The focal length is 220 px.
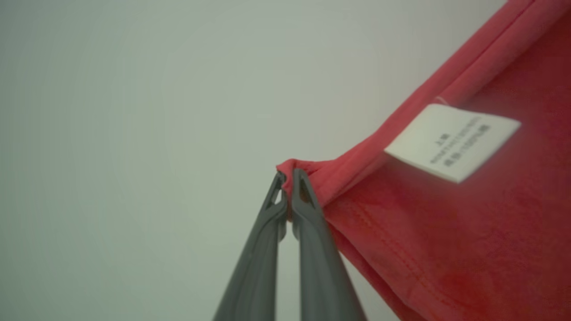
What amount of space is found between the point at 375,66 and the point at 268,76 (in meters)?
0.18

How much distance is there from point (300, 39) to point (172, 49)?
0.688 feet

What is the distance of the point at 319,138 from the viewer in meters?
0.37

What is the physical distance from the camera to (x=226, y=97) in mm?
352

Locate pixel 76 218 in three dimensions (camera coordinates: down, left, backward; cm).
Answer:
(8.2, 35.4, -34.6)

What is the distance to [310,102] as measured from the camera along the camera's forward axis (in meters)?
0.36

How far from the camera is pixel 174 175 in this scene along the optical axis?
357 mm

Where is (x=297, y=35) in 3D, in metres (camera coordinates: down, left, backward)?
(-0.221, -0.018, -0.347)

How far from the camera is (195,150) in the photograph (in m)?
0.36

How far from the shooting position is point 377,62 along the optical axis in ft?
1.16

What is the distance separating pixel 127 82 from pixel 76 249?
29.8 centimetres

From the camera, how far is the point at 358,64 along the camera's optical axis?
1.159 ft

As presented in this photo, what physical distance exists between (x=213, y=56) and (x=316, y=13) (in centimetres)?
18.3

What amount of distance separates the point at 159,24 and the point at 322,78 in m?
0.28

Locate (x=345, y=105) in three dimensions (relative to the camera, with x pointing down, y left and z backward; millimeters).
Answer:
(-111, -100, -366)

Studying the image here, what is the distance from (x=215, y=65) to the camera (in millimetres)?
347

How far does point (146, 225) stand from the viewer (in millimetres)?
357

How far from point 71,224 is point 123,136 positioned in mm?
177
